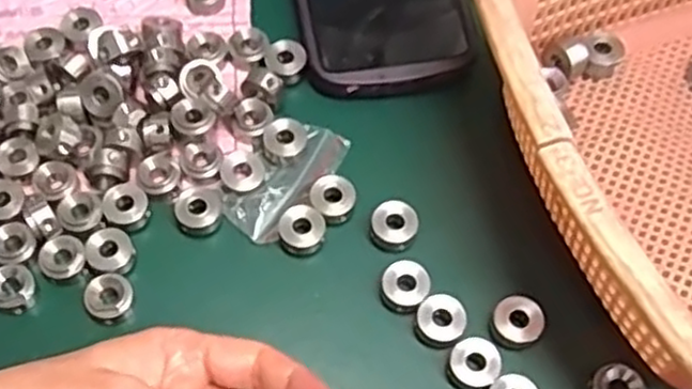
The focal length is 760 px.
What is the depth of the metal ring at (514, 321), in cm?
30.1
